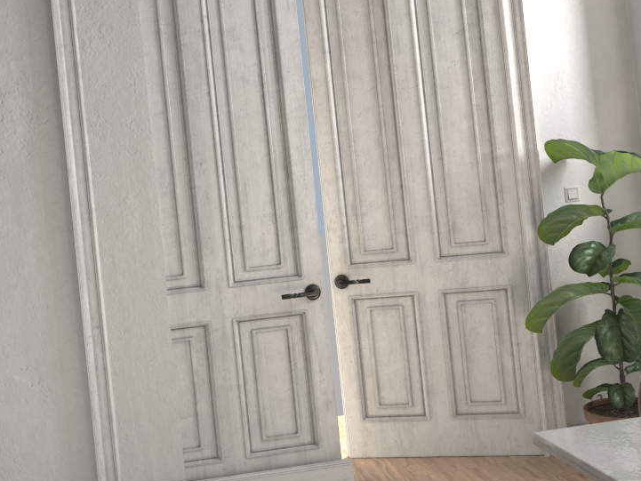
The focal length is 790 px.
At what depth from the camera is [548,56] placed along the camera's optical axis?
420cm

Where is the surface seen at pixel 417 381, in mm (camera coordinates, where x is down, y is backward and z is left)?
(771, -4382, -527)

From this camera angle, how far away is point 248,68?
3936 millimetres

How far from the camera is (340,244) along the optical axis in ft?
14.5

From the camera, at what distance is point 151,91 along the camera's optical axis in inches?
151

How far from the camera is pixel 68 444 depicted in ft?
12.4

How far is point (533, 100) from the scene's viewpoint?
4186 mm

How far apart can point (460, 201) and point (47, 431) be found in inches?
94.5

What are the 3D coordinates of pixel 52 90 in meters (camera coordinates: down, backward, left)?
(-0.72, -3.71, 1.30)

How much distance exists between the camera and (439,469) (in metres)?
4.16

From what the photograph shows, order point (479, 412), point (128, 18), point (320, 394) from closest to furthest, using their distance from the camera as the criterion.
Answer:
point (128, 18) < point (320, 394) < point (479, 412)

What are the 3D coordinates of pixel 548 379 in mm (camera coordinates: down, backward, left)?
(721, -4223, -1184)

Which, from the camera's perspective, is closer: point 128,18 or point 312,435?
point 128,18

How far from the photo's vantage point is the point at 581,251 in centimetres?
373

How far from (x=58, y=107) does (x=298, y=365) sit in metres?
1.74

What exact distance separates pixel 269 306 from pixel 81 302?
919 mm

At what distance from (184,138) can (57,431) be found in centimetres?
155

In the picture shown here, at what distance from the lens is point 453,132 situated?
4261 mm

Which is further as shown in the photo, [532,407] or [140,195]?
[532,407]

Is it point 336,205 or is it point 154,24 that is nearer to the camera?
point 154,24

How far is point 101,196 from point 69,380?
899 millimetres

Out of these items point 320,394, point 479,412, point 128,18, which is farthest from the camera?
point 479,412

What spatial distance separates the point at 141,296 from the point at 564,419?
7.40 ft
